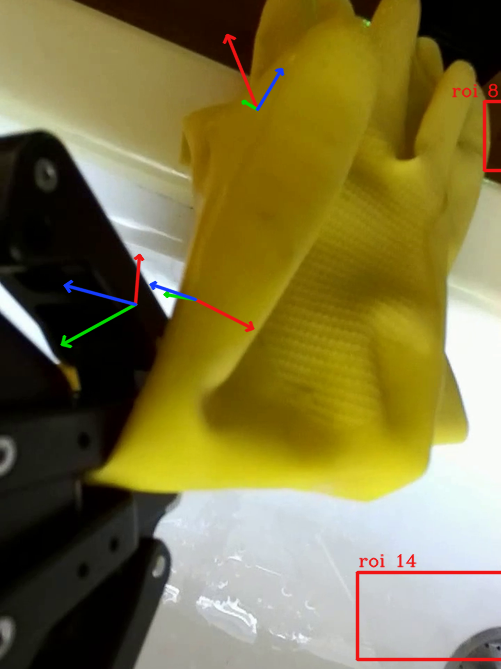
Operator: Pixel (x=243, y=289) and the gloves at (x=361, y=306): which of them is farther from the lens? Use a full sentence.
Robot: Depth comparison of pixel (x=243, y=289) and the gloves at (x=361, y=306): the farther is the gloves at (x=361, y=306).
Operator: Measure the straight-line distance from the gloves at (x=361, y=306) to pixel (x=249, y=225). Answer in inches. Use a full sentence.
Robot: Taking depth into account, the gloves at (x=361, y=306) and pixel (x=249, y=225) are 1.6 in apart.
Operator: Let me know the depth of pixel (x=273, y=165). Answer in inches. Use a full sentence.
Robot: Pixel (x=273, y=165) is at a depth of 5.0 in.
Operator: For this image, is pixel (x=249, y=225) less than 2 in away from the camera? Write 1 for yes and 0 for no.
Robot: 0
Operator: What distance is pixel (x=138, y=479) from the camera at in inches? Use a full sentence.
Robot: The depth of pixel (x=138, y=479) is 4.3 in.
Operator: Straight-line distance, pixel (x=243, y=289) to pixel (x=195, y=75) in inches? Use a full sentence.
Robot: Measured in 3D, the distance from pixel (x=243, y=289) to pixel (x=195, y=75) is 5.2 in.
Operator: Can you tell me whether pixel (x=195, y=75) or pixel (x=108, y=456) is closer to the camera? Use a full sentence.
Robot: Of pixel (x=195, y=75) and pixel (x=108, y=456), the lower depth value goes to pixel (x=108, y=456).
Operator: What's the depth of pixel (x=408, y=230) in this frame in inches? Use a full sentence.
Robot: The z-distance from the camera to pixel (x=408, y=230) is 6.0 in.
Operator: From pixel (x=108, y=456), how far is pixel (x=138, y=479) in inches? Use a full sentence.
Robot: A string stretched from pixel (x=108, y=456) to pixel (x=138, y=479) would measure 0.6 in.
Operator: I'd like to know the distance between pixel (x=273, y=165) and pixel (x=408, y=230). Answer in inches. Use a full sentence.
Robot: Between pixel (x=273, y=165) and pixel (x=408, y=230), the distance is 2.0 in.
